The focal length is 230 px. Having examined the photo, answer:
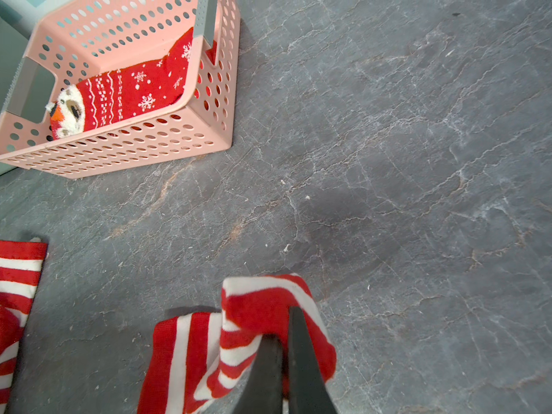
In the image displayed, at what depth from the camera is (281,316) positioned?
87mm

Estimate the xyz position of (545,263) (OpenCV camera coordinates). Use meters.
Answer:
(0.178, 0.034, 0.149)

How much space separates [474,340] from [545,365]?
0.035 m

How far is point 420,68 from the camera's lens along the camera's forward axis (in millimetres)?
210

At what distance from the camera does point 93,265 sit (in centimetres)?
29.3

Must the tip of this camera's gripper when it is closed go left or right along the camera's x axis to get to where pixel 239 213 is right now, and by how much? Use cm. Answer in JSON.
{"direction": "left", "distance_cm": 4.0}

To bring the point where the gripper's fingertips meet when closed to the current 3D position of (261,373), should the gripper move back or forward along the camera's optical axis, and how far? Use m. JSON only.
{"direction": "back", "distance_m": 0.026}

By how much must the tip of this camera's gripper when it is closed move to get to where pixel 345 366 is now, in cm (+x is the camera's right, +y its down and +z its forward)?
(4.9, 6.3, 7.8)

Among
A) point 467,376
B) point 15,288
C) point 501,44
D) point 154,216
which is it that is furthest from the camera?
point 15,288

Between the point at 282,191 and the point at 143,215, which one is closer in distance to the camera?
the point at 282,191

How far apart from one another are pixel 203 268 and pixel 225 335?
6.10 inches

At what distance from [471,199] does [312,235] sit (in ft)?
0.408

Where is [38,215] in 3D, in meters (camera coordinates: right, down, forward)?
(-0.361, 0.012, 0.361)

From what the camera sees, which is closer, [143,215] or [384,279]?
[384,279]

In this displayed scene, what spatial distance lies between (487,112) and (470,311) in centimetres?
14.5

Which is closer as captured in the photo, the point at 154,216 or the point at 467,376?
the point at 467,376

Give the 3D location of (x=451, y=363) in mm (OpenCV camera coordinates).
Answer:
(117, 97, 154)

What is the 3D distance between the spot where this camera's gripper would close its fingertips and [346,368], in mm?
112

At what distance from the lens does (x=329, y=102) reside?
234 millimetres

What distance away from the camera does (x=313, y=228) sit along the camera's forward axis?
0.684ft

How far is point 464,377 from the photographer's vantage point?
0.493ft

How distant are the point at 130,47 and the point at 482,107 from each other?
0.468m

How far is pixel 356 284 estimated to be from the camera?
7.29 inches

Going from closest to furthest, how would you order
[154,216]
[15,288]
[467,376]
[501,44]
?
[467,376]
[501,44]
[154,216]
[15,288]

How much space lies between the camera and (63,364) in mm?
270

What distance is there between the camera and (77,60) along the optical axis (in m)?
0.371

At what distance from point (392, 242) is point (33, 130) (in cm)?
45.9
